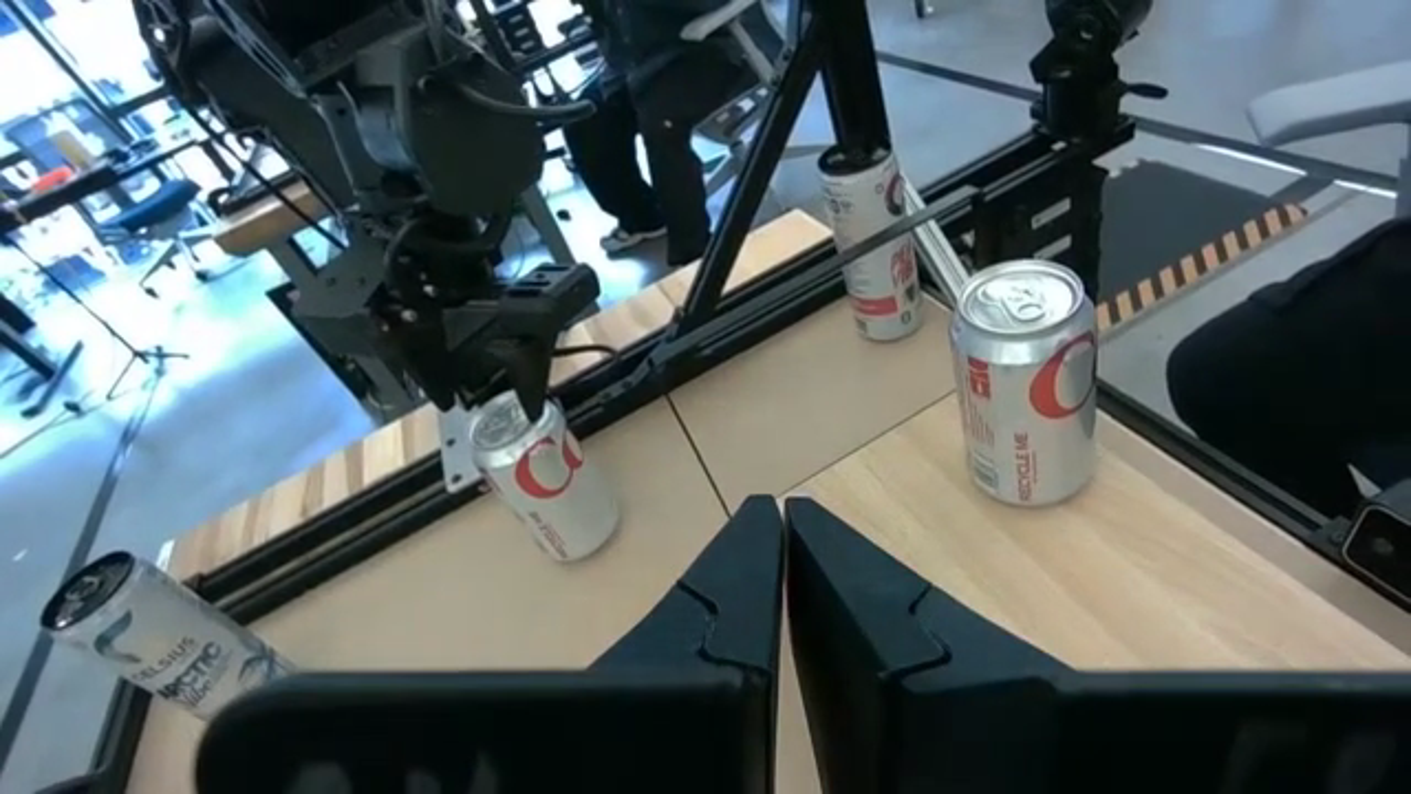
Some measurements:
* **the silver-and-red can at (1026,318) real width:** 6.2 centimeters
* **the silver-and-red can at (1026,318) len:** 12.4 centimeters
